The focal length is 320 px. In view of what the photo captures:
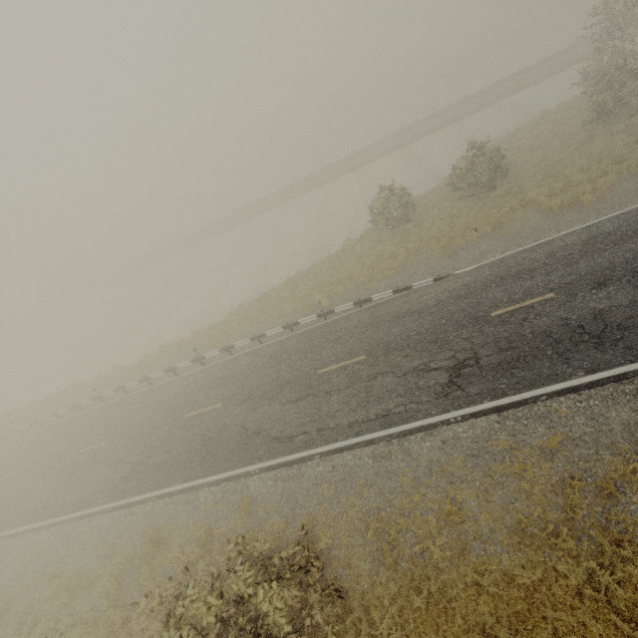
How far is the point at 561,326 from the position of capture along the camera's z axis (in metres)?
10.7

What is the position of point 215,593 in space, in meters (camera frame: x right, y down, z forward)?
(-2.13, 5.67, 6.58)

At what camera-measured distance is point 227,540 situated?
26.0 ft

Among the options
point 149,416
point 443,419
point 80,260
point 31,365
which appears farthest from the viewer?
point 80,260

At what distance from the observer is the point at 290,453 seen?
1177cm

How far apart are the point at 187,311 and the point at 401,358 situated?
2229 centimetres

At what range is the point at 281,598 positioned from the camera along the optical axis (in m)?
6.55

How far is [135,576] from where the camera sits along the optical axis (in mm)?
10984

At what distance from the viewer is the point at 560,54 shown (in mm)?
33906

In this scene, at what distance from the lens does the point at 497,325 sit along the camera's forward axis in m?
11.9

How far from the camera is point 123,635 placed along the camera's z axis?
957 centimetres

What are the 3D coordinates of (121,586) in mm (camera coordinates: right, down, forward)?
(-6751, 9131, 10883)

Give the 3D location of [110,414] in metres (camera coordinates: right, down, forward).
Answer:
(-12.78, 5.82, 19.52)

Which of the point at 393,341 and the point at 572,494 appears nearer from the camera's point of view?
the point at 572,494

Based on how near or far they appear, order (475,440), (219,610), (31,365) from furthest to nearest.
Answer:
(31,365) > (475,440) > (219,610)

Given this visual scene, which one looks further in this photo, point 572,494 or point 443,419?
point 443,419

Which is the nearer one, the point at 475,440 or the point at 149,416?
the point at 475,440
